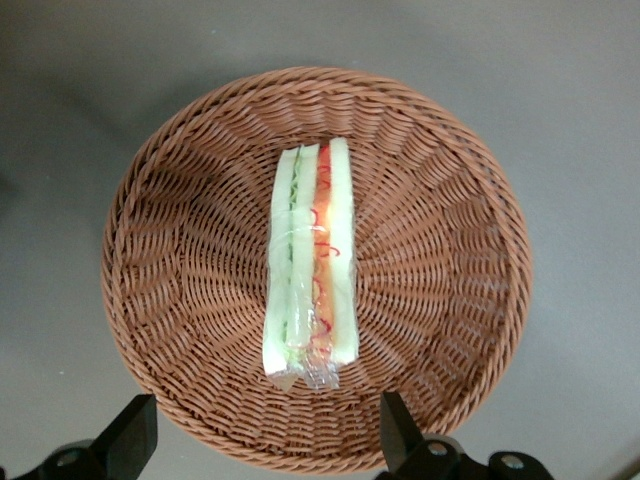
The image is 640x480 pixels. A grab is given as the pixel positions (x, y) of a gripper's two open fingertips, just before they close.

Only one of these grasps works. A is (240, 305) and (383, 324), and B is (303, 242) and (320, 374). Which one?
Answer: A

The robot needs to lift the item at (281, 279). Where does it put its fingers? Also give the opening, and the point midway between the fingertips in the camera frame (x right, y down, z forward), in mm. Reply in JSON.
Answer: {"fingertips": [[242, 317], [383, 305]], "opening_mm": 80, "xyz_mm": [-6, 37, 217]}

